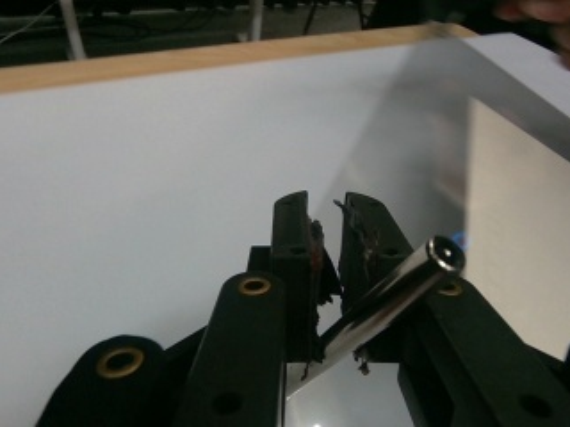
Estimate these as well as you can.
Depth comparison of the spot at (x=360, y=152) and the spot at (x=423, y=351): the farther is the spot at (x=360, y=152).
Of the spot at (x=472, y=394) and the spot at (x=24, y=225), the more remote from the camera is the spot at (x=24, y=225).
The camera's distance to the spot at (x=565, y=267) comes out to 23.7 cm.
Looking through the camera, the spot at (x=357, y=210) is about 9.6 cm away.
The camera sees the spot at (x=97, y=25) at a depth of 182.0 cm.
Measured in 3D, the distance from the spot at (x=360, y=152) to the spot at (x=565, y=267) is 15.4 cm.
